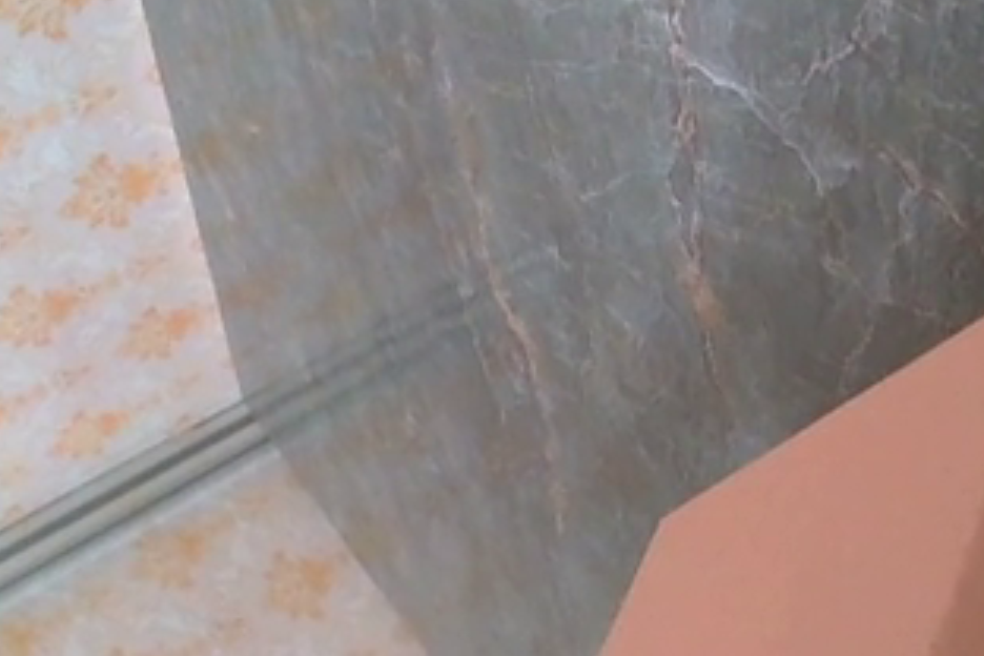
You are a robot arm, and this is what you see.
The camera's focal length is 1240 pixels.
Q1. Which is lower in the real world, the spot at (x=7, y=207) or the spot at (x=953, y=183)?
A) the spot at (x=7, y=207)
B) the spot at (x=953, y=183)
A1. B)

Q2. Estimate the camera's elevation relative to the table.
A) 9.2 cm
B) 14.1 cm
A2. B)

